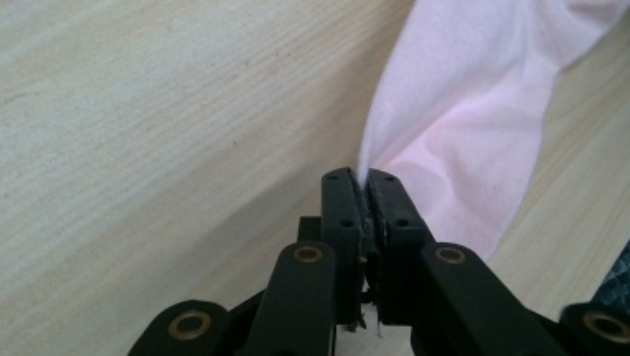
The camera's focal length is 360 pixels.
[request] quick check: the spot at pixel (365, 318) or the spot at pixel (513, 10) closer to cam? Answer in a sentence.
[reply] The spot at pixel (365, 318) is nearer the lens.
[request] For this image, is the spot at pixel (396, 266) less than 1.3 in away from the camera? Yes or no?
[reply] No
[request] What's the distance to the spot at pixel (434, 317) from the camera position (inches)? Tell me briefly.
[reply] Close to 2.6 in.
[request] how far away is the spot at pixel (337, 27) from the camera in this shot
(Unit: inches) Tell me briefly.
[reply] 5.4 in.
[request] From where this photo was taken, how far away is the spot at pixel (228, 315) (inches)? Tell me briefly.
[reply] About 2.4 in.
[request] How far is the spot at pixel (228, 315) to the spot at pixel (396, 266) (inches)? Tell me briefly.
[reply] Roughly 1.4 in in a straight line.
